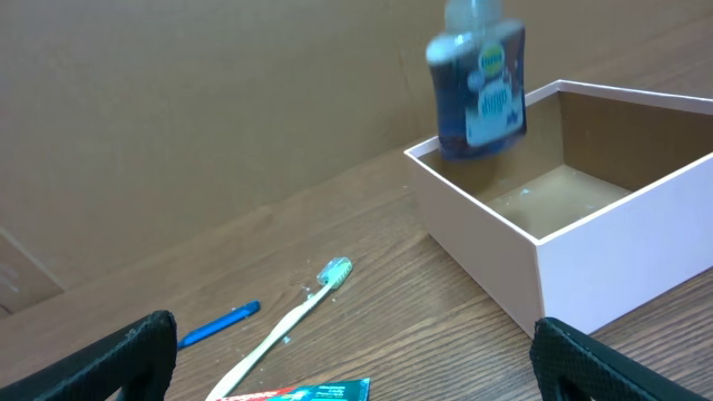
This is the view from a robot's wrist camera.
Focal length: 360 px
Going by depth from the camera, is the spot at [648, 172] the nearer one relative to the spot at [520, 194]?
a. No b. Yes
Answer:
b
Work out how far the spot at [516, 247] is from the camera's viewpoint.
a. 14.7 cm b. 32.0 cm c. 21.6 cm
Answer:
c
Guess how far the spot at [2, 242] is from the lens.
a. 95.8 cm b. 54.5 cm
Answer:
b
